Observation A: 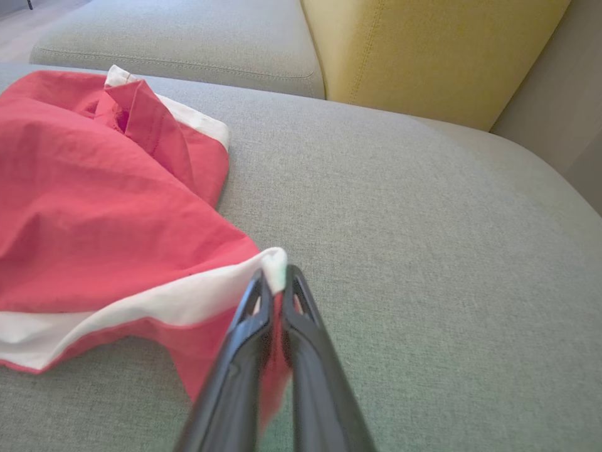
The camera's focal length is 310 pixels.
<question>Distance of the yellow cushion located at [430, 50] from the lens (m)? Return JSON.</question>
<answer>{"estimate_m": 0.519}</answer>
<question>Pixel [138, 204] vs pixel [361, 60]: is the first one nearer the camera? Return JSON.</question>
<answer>{"estimate": true}</answer>
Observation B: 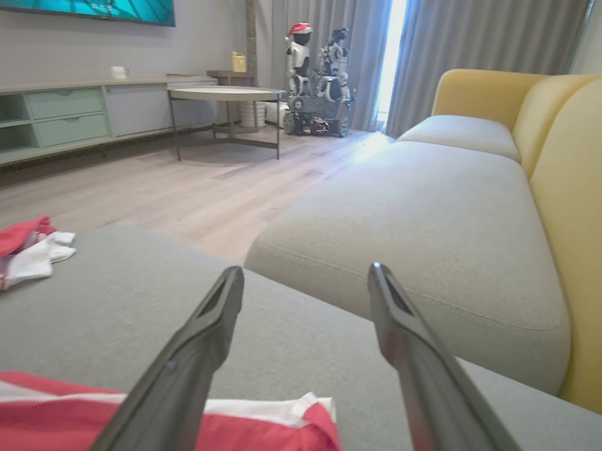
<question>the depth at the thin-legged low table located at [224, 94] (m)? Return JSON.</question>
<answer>{"estimate_m": 1.990}</answer>
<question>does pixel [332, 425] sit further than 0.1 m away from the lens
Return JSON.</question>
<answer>{"estimate": true}</answer>
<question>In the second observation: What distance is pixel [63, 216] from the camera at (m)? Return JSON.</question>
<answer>{"estimate_m": 1.389}</answer>
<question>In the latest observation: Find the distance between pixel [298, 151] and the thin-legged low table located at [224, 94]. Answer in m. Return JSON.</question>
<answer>{"estimate_m": 0.800}</answer>
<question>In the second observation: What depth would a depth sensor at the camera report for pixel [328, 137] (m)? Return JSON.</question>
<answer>{"estimate_m": 3.138}</answer>
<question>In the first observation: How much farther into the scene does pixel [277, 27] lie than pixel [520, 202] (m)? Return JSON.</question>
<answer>{"estimate_m": 0.403}</answer>
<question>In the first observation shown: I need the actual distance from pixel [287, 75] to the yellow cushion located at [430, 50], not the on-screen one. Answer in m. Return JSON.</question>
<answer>{"estimate_m": 0.240}</answer>
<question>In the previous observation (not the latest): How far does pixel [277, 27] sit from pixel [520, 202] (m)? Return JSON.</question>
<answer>{"estimate_m": 0.649}</answer>
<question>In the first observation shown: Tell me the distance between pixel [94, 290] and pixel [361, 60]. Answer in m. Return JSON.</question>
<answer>{"estimate_m": 0.546}</answer>
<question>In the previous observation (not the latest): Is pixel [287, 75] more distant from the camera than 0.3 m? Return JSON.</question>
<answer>{"estimate": true}</answer>
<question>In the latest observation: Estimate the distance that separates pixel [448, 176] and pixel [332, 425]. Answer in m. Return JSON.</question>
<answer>{"estimate_m": 0.861}</answer>
